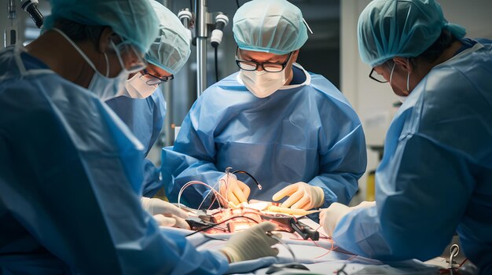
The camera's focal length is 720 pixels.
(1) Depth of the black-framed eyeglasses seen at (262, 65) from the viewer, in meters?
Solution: 2.116 m
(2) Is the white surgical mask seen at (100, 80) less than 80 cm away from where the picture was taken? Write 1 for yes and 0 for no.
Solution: 0
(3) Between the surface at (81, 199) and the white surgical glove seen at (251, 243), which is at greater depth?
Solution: the white surgical glove seen at (251, 243)
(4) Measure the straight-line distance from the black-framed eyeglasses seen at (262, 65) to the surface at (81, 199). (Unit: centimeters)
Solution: 92.2 cm
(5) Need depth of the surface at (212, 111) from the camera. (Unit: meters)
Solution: 2.225 m
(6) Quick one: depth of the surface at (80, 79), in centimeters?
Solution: 148.2 cm
